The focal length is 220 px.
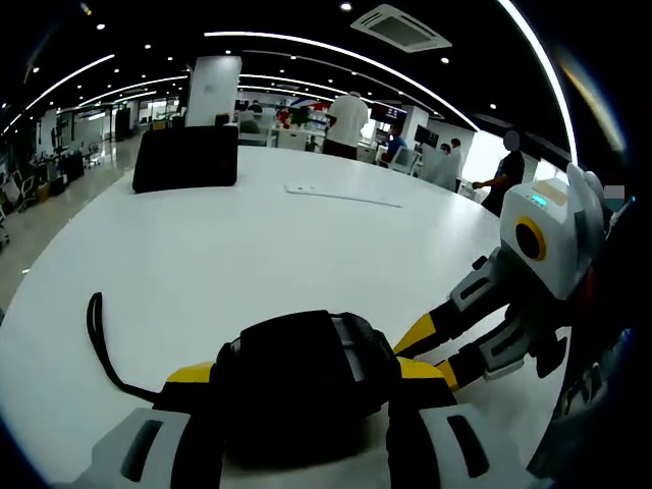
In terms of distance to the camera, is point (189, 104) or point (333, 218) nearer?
point (333, 218)

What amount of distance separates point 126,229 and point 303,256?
10.15 inches

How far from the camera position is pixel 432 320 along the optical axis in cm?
14.9

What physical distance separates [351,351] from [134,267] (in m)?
0.23

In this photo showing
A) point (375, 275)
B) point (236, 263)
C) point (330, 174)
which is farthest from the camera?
point (330, 174)

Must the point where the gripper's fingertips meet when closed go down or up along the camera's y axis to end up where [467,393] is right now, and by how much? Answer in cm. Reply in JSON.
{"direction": "down", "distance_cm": 7.0}

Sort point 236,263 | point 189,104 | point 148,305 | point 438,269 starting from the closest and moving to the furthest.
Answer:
point 148,305 → point 236,263 → point 438,269 → point 189,104

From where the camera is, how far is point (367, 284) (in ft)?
0.78

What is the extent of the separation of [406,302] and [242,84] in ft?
22.73

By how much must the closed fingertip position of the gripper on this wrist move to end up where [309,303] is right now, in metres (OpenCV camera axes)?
(-0.007, -0.015, 0.085)

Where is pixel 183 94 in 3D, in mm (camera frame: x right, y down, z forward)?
(-3137, -3964, 3436)

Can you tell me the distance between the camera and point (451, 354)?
173 millimetres

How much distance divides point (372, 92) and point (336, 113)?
13.923ft

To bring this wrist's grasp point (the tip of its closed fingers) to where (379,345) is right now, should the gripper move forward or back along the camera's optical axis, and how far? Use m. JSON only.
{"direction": "back", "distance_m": 0.037}

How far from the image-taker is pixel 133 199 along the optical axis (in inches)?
11.51

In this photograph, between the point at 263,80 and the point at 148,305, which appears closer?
the point at 148,305

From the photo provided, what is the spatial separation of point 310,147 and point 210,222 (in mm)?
3243

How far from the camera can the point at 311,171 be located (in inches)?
23.70

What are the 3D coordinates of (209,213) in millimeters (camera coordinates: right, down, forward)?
(-156, -65, 296)

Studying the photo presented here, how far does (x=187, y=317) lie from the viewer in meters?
0.16

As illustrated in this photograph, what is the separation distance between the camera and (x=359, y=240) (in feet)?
1.04

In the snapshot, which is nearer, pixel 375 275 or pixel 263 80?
pixel 375 275

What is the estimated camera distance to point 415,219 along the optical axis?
466mm

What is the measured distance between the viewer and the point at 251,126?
96.45 inches

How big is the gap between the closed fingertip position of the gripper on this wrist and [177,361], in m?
0.10

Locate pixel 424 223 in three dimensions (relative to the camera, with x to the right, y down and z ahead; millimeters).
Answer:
(265, -79, 463)

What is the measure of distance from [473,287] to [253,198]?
0.35 meters
